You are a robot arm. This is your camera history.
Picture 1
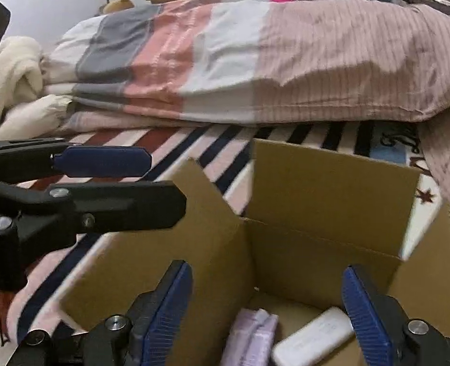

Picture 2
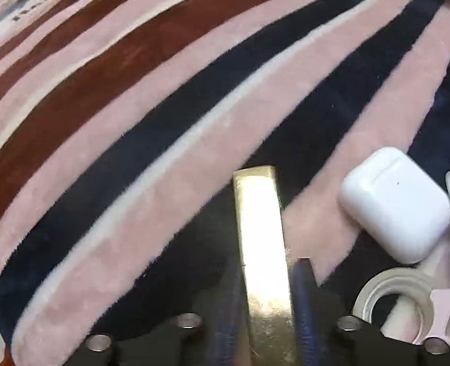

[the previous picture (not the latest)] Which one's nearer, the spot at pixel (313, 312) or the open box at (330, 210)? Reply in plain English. Between the spot at pixel (313, 312) and the open box at (330, 210), the one that comes first in depth is the open box at (330, 210).
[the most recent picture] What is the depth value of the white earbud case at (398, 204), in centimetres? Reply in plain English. The white earbud case at (398, 204) appears at a camera distance of 10.8 cm.
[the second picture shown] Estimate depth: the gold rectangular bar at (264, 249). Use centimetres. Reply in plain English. The picture puts the gold rectangular bar at (264, 249) at a depth of 11.0 cm.
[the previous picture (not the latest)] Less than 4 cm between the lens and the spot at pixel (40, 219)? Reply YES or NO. NO
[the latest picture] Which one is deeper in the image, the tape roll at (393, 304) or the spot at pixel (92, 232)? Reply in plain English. Given the spot at pixel (92, 232) and the tape roll at (393, 304), the farther one from the lens is the spot at pixel (92, 232).
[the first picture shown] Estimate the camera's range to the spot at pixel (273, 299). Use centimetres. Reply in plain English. The distance between the camera and the spot at pixel (273, 299) comes out to 28.0 cm.
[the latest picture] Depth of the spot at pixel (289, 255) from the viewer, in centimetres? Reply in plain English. Relative to the camera, the spot at pixel (289, 255) sits at a depth of 12.0 cm.
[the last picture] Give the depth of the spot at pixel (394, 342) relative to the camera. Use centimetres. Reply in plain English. The spot at pixel (394, 342) sits 6.1 cm from the camera.
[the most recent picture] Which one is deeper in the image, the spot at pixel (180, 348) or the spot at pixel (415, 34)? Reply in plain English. Of the spot at pixel (415, 34) and the spot at pixel (180, 348), the more remote from the camera is the spot at pixel (415, 34).
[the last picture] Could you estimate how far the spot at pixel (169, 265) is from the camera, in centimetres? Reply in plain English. The range from the camera to the spot at pixel (169, 265) is 12.6 cm.
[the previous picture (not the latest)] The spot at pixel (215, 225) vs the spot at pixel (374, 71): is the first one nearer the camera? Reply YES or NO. YES
